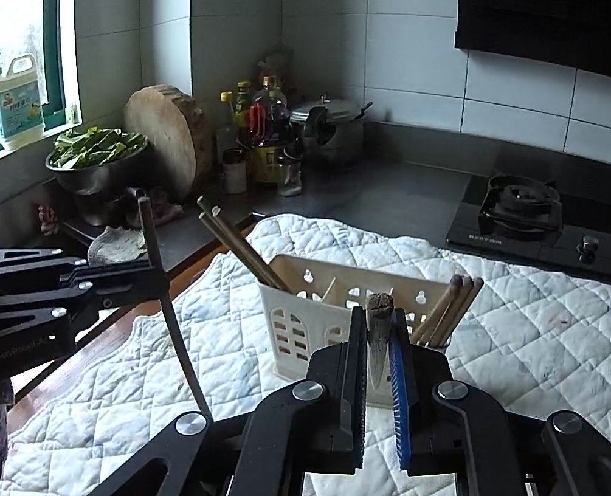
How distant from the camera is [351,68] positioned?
43.47 inches

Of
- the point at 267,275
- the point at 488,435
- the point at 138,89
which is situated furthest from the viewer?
the point at 138,89

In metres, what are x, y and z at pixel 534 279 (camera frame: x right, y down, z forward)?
(0.376, 0.058, 0.540)

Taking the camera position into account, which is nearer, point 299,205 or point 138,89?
point 299,205

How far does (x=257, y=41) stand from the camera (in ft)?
3.52

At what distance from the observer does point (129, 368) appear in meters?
0.44

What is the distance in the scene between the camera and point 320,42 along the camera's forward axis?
1110mm

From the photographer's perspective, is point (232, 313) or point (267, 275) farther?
point (232, 313)

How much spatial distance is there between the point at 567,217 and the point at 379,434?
2.527 feet

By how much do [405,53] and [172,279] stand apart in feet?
2.94

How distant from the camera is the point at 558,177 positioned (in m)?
0.89

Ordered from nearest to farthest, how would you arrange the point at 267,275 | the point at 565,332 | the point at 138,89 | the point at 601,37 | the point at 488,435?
the point at 488,435 → the point at 267,275 → the point at 565,332 → the point at 601,37 → the point at 138,89

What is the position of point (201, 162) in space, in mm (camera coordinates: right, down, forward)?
(-243, -190, 825)

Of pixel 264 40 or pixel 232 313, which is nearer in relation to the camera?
pixel 232 313

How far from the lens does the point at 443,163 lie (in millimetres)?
1068

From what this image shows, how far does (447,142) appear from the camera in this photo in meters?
1.03

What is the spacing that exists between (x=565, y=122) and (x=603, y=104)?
0.13 metres

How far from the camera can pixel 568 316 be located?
0.45m

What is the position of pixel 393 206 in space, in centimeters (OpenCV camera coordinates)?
(20.6, -9.6, 86.0)

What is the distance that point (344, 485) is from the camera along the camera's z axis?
305 millimetres

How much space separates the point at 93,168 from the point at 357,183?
26.45 inches

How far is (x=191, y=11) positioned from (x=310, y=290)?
84.0cm

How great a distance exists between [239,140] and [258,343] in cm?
63.9
